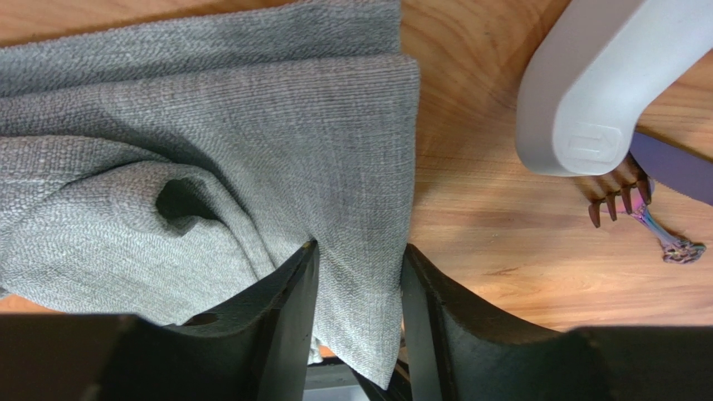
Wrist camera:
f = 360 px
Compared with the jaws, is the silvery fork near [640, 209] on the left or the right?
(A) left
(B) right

B

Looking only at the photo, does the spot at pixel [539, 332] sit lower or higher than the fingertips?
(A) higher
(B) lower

B

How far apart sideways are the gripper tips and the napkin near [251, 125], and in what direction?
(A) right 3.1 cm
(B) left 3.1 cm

B

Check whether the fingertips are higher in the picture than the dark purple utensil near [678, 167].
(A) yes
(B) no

B

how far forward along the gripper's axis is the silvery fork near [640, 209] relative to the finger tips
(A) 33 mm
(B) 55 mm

A

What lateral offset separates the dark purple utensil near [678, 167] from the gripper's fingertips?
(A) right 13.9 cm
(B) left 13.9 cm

A

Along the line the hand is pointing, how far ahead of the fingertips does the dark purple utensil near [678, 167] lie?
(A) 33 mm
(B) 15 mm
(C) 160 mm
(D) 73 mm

A

